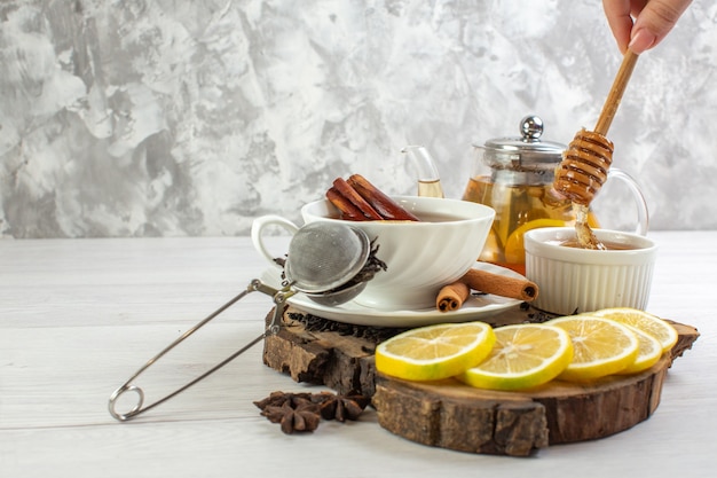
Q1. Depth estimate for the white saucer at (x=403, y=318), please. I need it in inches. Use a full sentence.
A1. The white saucer at (x=403, y=318) appears at a camera distance of 26.9 inches.

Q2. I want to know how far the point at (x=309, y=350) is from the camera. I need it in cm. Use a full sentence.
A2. The point at (x=309, y=350) is at a depth of 66.5 centimetres.

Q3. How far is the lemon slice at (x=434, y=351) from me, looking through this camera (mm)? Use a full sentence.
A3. The estimated depth of the lemon slice at (x=434, y=351) from the camera is 623 millimetres.

